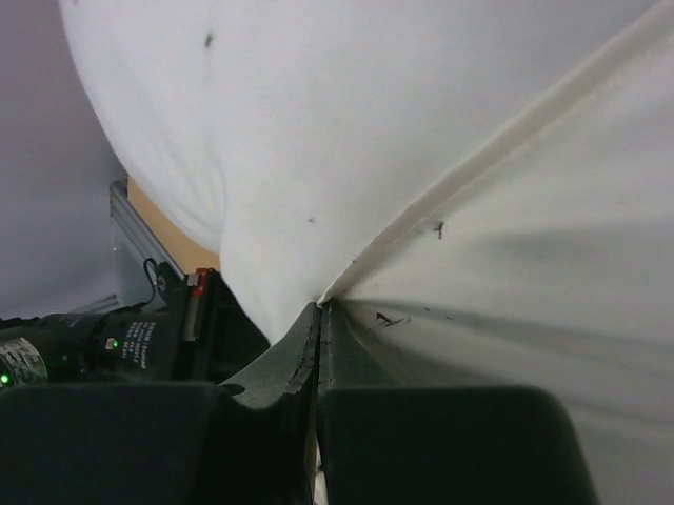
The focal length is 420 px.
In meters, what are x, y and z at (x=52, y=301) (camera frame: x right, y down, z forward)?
(-0.550, 0.088, 0.789)

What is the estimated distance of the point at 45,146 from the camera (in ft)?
1.963

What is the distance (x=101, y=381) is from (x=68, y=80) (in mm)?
488

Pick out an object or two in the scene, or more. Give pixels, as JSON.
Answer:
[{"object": "pillowcase hem", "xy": [495, 142]}]

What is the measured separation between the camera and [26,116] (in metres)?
0.556

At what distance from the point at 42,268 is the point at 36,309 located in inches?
4.02

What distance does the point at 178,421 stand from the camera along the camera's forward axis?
32 mm

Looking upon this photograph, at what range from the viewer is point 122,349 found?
0.260m

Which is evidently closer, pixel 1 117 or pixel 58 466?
pixel 58 466

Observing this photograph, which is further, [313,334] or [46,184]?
[46,184]

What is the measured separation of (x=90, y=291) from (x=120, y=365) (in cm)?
69.0

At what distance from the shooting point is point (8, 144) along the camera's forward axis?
1.856 ft

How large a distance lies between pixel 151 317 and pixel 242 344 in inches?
2.52

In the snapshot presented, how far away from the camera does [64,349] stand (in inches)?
9.92

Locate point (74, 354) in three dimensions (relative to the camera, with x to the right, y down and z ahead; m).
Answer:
(-0.165, 0.062, 0.257)

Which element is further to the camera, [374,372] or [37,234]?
[37,234]

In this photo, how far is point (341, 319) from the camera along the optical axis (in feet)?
0.404

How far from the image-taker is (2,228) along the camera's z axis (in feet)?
2.087
